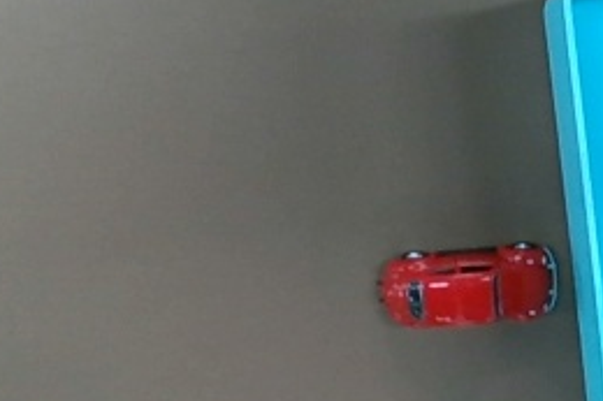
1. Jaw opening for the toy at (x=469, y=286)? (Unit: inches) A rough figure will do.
Around 2 inches.
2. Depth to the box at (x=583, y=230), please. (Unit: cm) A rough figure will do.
Around 50 centimetres.
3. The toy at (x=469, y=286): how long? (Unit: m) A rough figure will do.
Around 0.11 metres.
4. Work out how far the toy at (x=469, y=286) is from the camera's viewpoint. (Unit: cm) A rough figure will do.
Around 54 centimetres.
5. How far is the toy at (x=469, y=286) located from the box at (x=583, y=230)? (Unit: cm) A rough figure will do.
Around 8 centimetres.
